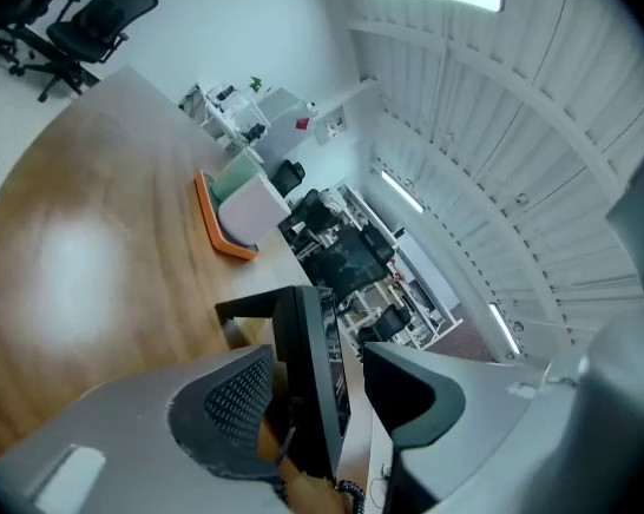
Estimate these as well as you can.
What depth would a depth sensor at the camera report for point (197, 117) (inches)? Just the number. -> 45.8
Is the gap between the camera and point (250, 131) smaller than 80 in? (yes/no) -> yes
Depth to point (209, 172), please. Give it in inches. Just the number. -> 12.4
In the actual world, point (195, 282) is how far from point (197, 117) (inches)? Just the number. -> 77.5
